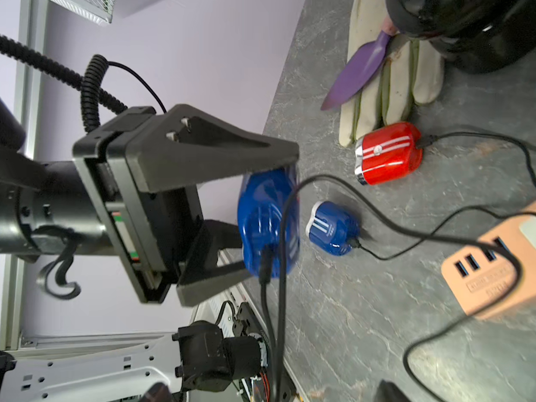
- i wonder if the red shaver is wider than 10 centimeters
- No.
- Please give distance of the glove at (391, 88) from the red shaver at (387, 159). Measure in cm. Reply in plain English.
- The distance from the glove to the red shaver is 9.1 centimeters.
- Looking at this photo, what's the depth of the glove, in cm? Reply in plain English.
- The range from the camera to the glove is 33.1 centimeters.
